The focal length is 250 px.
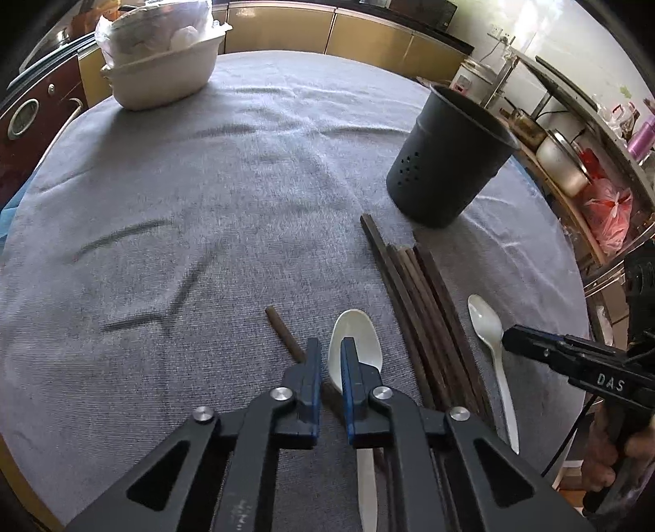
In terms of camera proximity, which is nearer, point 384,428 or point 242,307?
point 384,428

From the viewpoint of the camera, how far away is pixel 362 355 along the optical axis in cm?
14.1

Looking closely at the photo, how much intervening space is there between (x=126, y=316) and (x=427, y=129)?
9.18 inches

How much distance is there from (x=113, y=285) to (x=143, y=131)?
19.4 centimetres

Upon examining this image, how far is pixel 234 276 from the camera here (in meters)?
0.147

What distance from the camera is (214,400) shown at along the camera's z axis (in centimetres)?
11.4

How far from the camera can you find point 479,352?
162 millimetres

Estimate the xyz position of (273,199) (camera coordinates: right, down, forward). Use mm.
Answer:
(-40, -61, 178)

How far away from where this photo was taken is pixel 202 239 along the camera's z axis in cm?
15.2

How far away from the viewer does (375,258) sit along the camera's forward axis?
17.4cm

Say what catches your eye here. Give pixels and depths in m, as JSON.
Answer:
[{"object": "black holder", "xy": [446, 160], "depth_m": 0.144}, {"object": "desk", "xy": [184, 205], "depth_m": 0.160}, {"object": "lone chopstick", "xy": [283, 327], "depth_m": 0.139}]

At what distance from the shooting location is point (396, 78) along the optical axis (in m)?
0.411

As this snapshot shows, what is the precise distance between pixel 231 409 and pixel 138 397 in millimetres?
58

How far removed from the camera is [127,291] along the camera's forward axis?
0.125 meters

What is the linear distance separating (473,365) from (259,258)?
6.58 inches

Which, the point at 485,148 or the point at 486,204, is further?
the point at 486,204

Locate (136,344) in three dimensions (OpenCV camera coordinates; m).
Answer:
(-0.113, 0.038, 0.114)

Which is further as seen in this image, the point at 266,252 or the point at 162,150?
the point at 162,150
